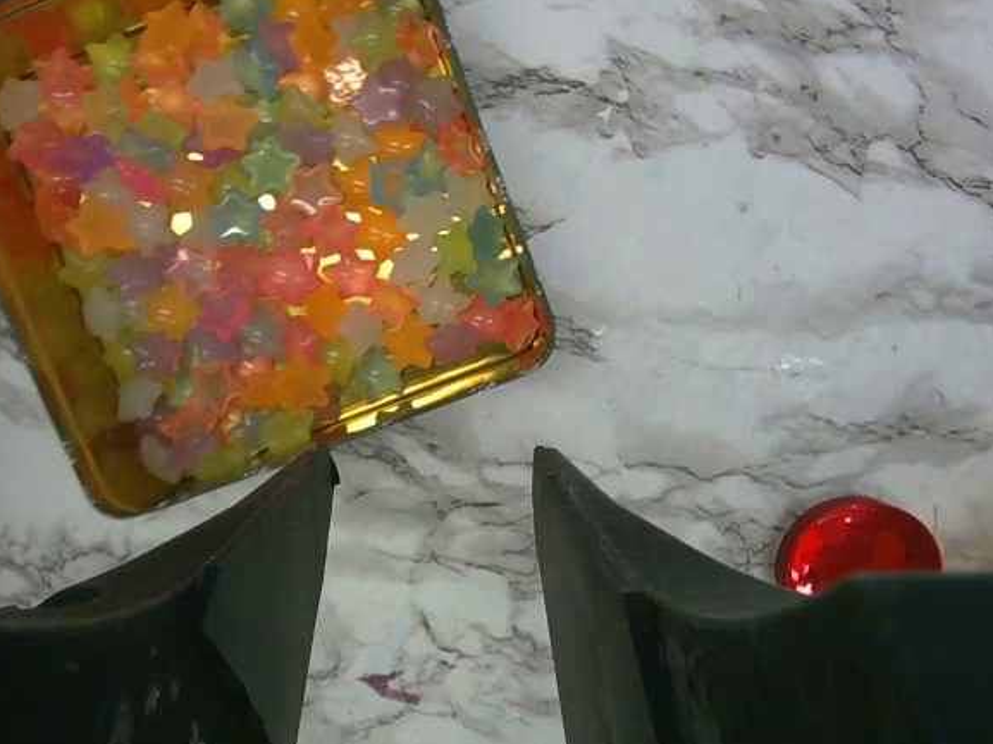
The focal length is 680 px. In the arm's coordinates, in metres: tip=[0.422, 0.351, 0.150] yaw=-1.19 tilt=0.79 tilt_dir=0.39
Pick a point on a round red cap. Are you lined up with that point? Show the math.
Round red cap: pixel (851, 534)
Where the gripper would land if lowered vertically: (444, 404)
Gap right in the picture ≈ 0.168 m
Gap up in the picture ≈ -0.060 m
Picture right, in the arm's axes = (cos(yaw), sin(yaw)) = (cos(-1.19), sin(-1.19)) = (0.372, -0.928)
Picture up, in the arm's axes = (-sin(yaw), cos(yaw)) = (0.928, 0.372)
Move = gap right × picture right + gap up × picture up = 0.168 × (0.372, -0.928) + (-0.060) × (0.928, 0.372) = (0.007, -0.178) m
Goal = tip + move = (0.422, 0.351) + (0.007, -0.178) = (0.429, 0.173) m
Distance to move = √(0.007² + (-0.178)²) = 0.178 m
Lined up (within 0.02 m)? 0.178 ≥ 0.02, so no
